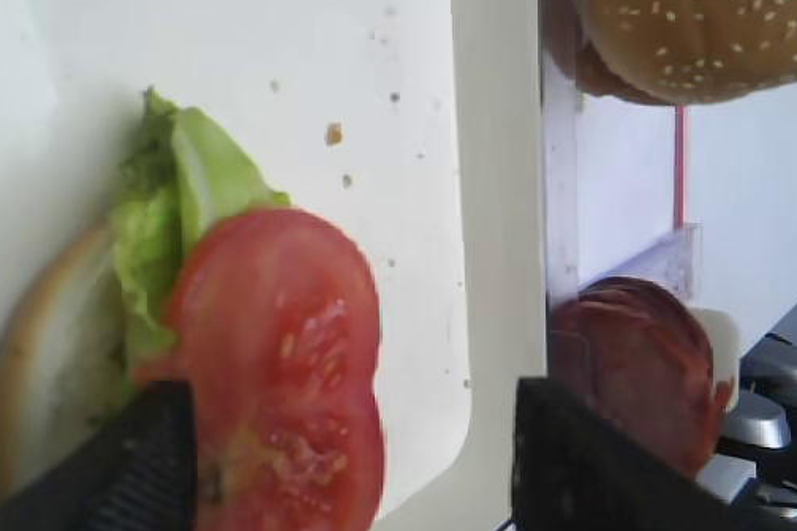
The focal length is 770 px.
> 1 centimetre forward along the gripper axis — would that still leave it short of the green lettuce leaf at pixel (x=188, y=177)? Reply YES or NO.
YES.
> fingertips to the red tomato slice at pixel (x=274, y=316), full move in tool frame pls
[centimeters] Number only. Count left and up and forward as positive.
[+1.5, +0.5, +3.1]
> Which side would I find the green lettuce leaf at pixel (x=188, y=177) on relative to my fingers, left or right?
left
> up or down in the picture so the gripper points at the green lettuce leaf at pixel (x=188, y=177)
up
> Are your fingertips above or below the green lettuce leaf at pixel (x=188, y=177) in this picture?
Below.
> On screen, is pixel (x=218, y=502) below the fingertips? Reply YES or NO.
YES.
